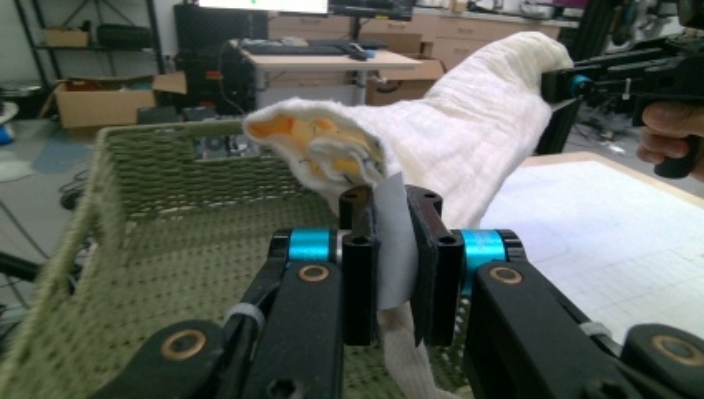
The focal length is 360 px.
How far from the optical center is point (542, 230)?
0.501m

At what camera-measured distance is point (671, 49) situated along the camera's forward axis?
27.5 centimetres

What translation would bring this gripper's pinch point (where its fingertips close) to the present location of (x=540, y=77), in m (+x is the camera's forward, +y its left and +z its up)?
(0.174, -0.141, 0.105)

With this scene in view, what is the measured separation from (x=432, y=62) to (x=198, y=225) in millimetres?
2463

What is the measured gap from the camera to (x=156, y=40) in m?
2.621

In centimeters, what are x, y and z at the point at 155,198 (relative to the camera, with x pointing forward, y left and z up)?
(43.3, 23.8, 0.1)

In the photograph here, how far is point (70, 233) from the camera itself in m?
0.230

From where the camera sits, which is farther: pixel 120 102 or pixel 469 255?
pixel 120 102

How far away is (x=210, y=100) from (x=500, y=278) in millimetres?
2896

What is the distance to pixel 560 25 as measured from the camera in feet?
10.416

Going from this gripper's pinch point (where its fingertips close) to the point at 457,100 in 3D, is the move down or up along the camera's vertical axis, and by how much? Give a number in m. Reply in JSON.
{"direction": "up", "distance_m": 0.075}

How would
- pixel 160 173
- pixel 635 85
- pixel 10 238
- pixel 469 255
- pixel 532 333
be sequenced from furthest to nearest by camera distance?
pixel 10 238
pixel 160 173
pixel 635 85
pixel 469 255
pixel 532 333

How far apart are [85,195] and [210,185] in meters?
0.180

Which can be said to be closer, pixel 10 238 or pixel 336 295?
pixel 336 295

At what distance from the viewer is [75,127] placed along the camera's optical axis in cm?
222.0

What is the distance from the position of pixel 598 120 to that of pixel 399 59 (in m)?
2.339

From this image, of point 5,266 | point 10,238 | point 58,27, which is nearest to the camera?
point 5,266

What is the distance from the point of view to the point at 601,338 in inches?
2.36

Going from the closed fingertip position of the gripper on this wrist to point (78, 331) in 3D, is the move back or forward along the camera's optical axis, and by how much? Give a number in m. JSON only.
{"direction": "forward", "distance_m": 0.121}

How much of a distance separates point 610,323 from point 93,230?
47.7cm

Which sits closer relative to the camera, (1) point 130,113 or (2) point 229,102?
(1) point 130,113

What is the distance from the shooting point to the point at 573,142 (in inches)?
111.96

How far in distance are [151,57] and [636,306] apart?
3149 mm

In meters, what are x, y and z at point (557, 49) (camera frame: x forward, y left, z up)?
(0.284, -0.163, 0.120)

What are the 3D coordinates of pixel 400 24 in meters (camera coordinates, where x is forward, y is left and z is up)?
(2.650, -0.359, 1.294)

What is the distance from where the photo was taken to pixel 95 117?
7.072ft

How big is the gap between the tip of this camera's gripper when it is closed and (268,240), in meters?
0.328
